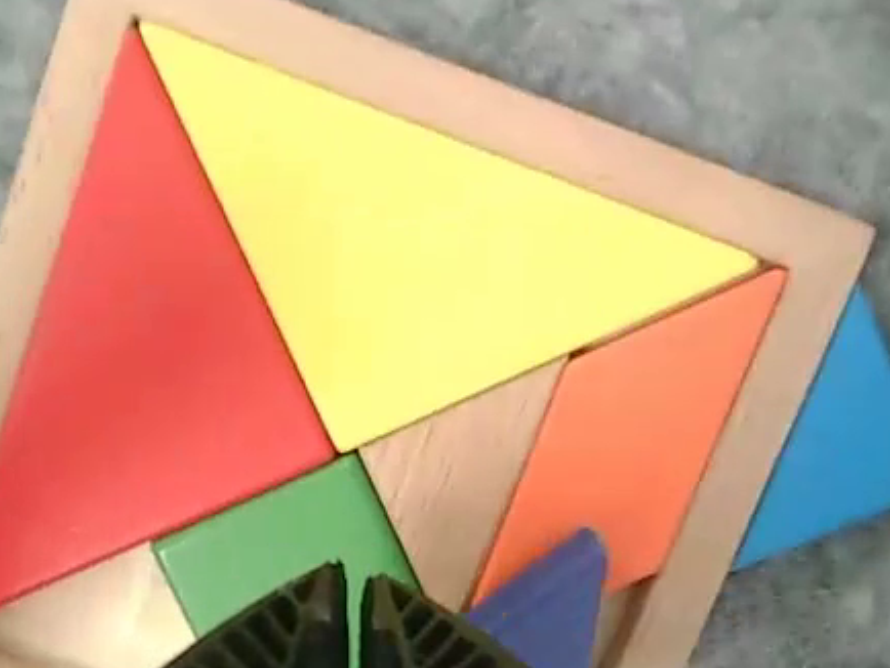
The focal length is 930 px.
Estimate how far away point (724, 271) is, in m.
0.136
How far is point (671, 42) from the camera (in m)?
0.141
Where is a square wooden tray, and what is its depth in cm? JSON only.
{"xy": [571, 146], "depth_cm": 13.5}
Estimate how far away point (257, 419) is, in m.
0.141
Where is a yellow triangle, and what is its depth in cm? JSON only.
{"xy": [405, 267], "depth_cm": 13.8}
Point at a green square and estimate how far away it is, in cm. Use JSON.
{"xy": [271, 554], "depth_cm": 14.5}
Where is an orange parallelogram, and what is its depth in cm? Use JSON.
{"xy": [651, 437], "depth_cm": 14.0}
